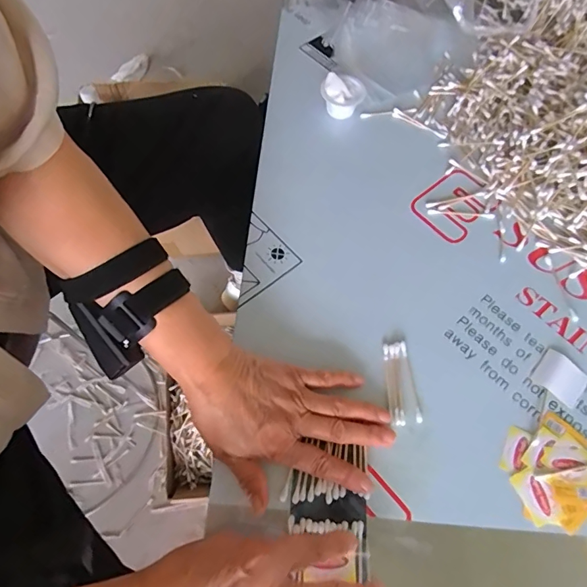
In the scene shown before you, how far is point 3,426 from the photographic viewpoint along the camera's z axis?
0.310 m

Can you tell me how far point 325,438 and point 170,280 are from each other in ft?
0.586

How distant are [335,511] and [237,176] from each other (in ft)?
1.379

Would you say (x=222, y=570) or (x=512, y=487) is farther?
(x=512, y=487)

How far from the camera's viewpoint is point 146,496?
0.746 metres

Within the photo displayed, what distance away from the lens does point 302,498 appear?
0.343 m

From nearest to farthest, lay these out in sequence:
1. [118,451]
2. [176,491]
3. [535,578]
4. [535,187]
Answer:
1. [535,578]
2. [535,187]
3. [176,491]
4. [118,451]

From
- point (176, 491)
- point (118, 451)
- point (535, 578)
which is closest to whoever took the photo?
point (535, 578)

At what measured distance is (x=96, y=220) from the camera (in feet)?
0.983

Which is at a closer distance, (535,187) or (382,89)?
(535,187)

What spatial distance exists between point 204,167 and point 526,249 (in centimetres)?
40.6

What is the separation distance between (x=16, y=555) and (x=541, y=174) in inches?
22.70

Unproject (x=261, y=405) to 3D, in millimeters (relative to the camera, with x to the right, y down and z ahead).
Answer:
(-25, 89, 341)

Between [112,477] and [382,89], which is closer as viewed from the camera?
[382,89]

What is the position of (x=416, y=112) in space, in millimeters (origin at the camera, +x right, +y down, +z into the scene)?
(156, -228, 542)

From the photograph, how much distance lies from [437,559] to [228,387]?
20.7cm

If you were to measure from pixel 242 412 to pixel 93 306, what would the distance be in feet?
0.477

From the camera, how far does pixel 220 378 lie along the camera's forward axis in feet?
1.088

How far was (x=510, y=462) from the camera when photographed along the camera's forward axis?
1.182ft

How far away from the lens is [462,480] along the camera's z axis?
35.5 cm

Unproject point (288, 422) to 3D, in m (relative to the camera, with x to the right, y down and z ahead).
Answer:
(-0.004, 0.103, 0.342)

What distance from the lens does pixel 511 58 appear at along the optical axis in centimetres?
53.3

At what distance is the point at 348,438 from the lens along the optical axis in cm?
35.2
